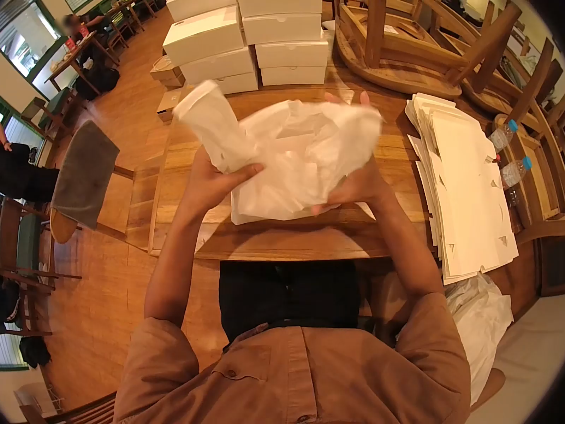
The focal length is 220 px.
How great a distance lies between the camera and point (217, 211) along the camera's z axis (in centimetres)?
41.1

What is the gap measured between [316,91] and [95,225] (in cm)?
88.5

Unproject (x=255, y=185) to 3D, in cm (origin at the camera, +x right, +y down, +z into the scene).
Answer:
(-4.0, -4.0, 32.3)

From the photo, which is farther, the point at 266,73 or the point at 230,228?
the point at 266,73

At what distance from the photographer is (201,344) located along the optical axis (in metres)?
1.05

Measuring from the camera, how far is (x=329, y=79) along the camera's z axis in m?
0.52

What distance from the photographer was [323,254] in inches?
15.01

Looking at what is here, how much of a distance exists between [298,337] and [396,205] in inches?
10.75

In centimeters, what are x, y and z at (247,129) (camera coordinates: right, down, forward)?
(-4.3, -10.6, 26.4)

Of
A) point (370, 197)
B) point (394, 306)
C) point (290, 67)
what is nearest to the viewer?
point (370, 197)

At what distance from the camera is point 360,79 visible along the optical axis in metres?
0.51

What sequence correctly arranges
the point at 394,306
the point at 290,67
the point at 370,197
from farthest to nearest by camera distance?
the point at 394,306 → the point at 290,67 → the point at 370,197

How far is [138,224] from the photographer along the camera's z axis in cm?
76.1

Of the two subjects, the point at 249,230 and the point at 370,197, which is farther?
the point at 249,230

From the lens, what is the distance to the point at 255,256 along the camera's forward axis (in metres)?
0.39

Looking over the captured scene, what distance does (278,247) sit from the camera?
38.7cm

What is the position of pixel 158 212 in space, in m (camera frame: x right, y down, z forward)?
(-0.269, 0.001, 0.421)

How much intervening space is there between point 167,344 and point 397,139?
0.61 m

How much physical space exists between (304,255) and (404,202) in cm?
24.3

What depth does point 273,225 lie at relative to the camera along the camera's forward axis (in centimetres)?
39.8

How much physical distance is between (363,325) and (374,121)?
2.614ft

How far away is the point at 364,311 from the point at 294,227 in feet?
1.44
